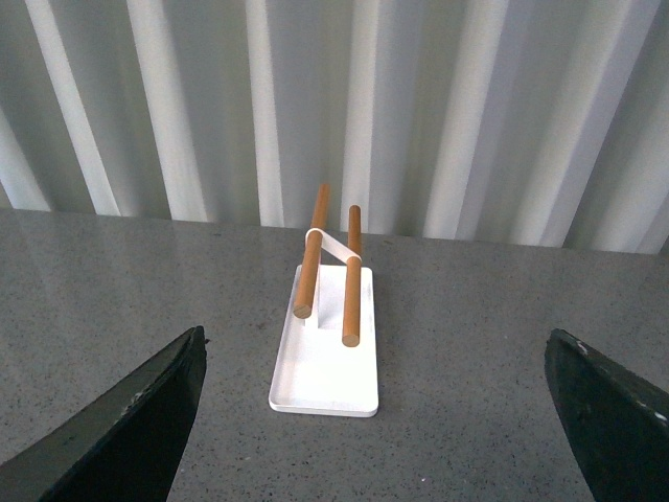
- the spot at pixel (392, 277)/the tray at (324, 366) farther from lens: spot at pixel (392, 277)
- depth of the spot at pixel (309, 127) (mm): 637
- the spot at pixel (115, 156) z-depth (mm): 689
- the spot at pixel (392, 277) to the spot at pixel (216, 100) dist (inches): 15
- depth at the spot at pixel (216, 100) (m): 0.64
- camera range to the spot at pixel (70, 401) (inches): 16
